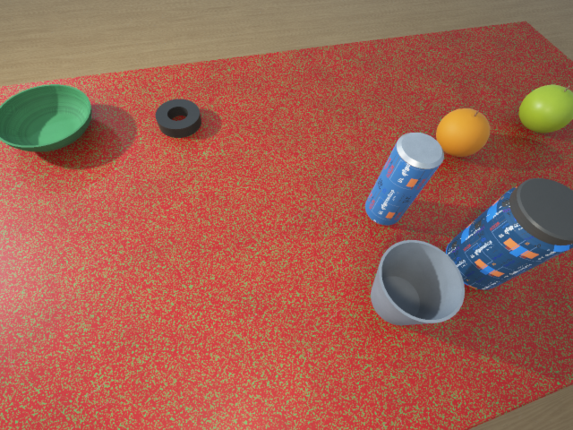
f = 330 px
Is the point at x=418, y=405 more distant from the camera than 20 centimeters?
a. Yes b. No
a. Yes
Where along the depth axis is the cup at x=416, y=285, counting from the camera?
a. 40.6 centimeters b. 19.0 centimeters
a. 40.6 centimeters
what depth is the can at x=403, y=176 at
a. 72.8 centimeters b. 36.7 centimeters
b. 36.7 centimeters
In terms of depth, which comes first from the camera: the bowl at x=45, y=117 or the jar at x=515, y=234?
a. the jar b. the bowl
a. the jar
Tell which is farther away: the point at x=95, y=382 or the point at x=159, y=218.
a. the point at x=95, y=382 b. the point at x=159, y=218
b. the point at x=159, y=218
